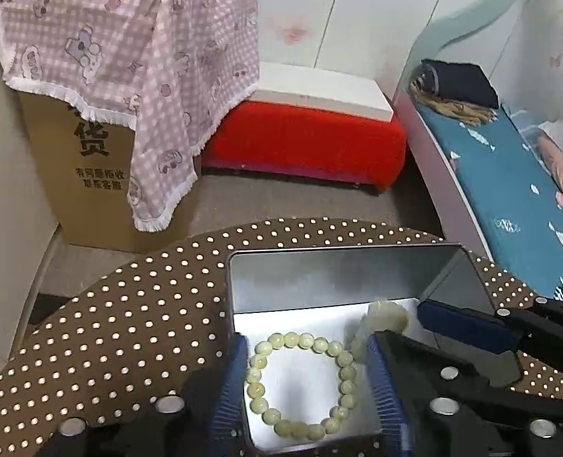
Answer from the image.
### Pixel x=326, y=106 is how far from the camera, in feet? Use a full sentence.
The distance from the camera to pixel x=326, y=106 is 3.9 feet.

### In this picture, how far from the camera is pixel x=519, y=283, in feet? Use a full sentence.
From the viewpoint of this photo, pixel x=519, y=283 is 0.9 feet away.

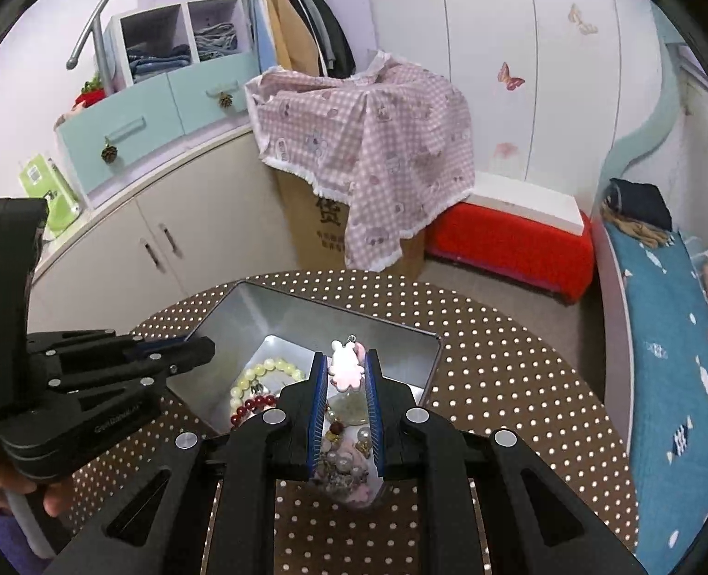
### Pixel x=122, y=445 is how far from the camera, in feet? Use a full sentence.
The distance from the camera to pixel x=122, y=445 is 0.5 feet.

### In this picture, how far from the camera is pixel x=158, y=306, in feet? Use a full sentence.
From the viewpoint of this photo, pixel x=158, y=306 is 2.4 feet away.

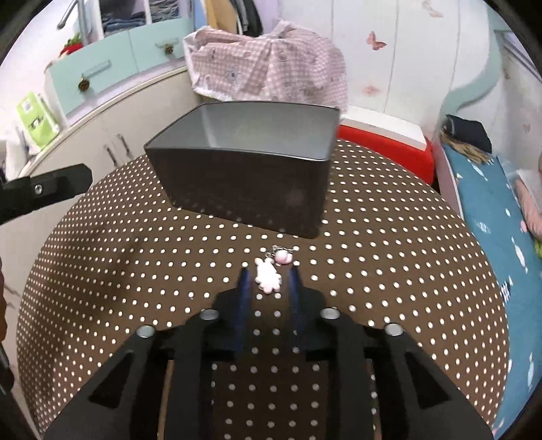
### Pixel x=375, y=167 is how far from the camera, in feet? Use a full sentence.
The distance from the camera to pixel x=375, y=167 is 0.7 feet.

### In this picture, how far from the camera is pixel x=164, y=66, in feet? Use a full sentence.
From the viewpoint of this photo, pixel x=164, y=66 is 2.3 feet away.

